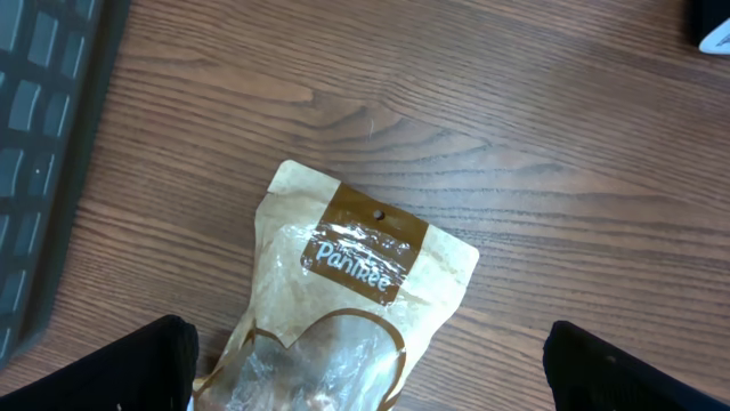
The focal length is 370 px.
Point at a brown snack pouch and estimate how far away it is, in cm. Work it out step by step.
Location: (363, 272)
Opposite edges: (252, 289), (419, 358)
Size in the image = √((419 − 252)² + (358 − 289)²) = 181 px
Actual size ≈ 12.7 cm
Depth = focal length × actual size ÷ size in the image = 370 × 12.7 ÷ 181 = 26.0 cm
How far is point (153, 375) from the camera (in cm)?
8.1
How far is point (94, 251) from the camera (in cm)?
26.9
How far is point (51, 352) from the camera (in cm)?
27.1
